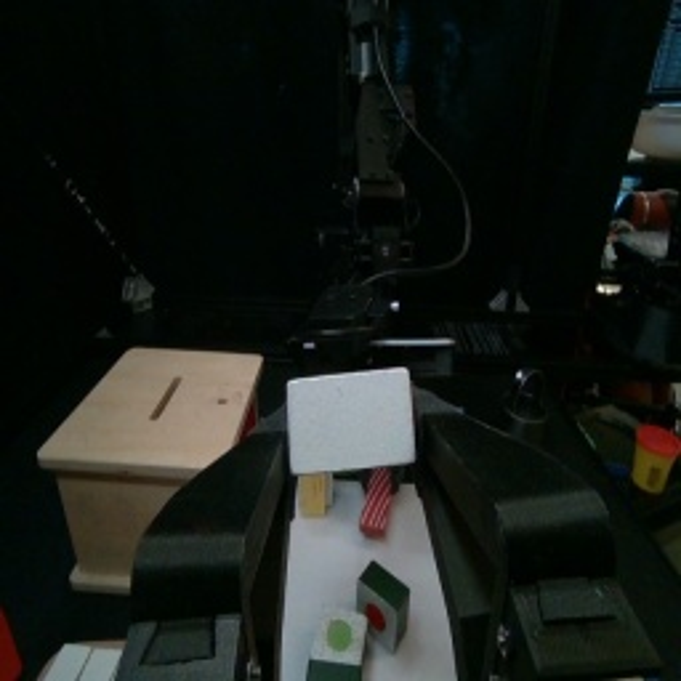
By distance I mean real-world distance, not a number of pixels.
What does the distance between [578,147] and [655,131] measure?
523 mm

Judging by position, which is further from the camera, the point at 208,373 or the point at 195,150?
the point at 195,150

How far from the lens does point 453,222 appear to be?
34.10 inches

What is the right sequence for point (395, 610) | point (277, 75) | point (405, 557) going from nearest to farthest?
point (395, 610) < point (405, 557) < point (277, 75)

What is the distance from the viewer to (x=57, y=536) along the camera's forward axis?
421 mm

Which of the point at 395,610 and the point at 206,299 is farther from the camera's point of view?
the point at 206,299

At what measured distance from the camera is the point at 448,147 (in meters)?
0.823

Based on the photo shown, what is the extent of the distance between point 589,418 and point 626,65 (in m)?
0.554

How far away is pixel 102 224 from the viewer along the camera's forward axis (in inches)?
28.59

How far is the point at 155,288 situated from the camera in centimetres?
88.0

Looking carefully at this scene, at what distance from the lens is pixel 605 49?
0.741 meters

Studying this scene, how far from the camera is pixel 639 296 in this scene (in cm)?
71.6

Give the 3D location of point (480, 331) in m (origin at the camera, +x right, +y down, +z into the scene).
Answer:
(0.274, -0.017, 0.827)

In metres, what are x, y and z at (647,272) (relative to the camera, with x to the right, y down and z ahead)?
(0.528, -0.091, 0.712)

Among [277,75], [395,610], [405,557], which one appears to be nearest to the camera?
[395,610]

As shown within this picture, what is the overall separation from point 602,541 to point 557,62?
36.03 inches

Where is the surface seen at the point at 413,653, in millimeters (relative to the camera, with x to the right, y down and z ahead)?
(58, 187, 332)

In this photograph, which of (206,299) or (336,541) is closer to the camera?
(336,541)

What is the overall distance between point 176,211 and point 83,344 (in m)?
0.268

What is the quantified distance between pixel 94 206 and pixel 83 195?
3.0cm

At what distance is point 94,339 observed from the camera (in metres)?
0.713

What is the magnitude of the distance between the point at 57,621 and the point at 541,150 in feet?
2.978

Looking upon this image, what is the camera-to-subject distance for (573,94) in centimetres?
79.2
